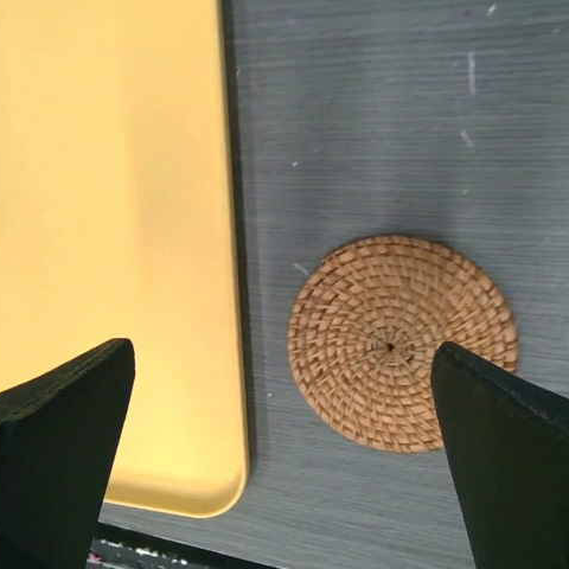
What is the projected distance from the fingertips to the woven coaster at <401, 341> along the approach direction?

about 5.4cm

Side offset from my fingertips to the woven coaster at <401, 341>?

right 5.6cm

